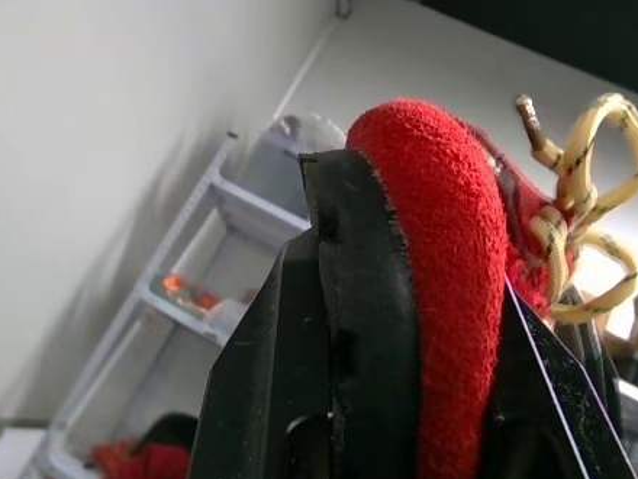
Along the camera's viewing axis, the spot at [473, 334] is 63 mm out.
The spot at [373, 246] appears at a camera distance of 67 mm.
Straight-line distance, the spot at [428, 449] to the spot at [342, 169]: 36 mm.
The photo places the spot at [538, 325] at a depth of 72 mm.
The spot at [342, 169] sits 76 mm from the camera.
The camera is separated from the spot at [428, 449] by 63 mm.
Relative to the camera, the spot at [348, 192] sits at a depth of 73 mm.
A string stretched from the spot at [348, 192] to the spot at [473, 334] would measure 23 mm.
